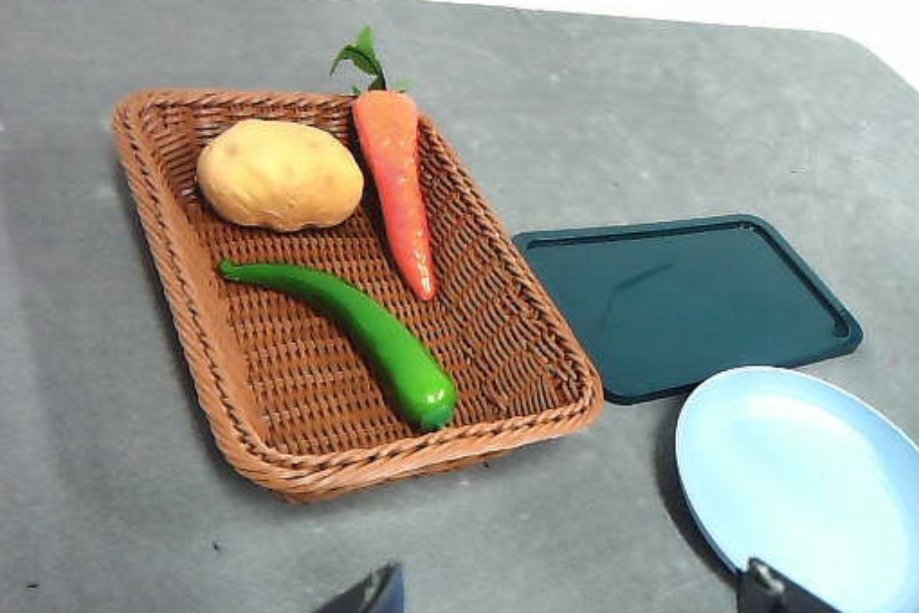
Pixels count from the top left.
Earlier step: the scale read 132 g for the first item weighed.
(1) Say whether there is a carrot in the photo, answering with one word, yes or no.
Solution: Yes
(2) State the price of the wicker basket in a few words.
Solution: Can't tell from the photo
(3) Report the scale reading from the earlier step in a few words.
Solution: 132 g
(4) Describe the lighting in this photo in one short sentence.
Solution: The scene is brightly lit, with glossy highlights on some objects.
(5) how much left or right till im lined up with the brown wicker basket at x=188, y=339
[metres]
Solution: left 0.172
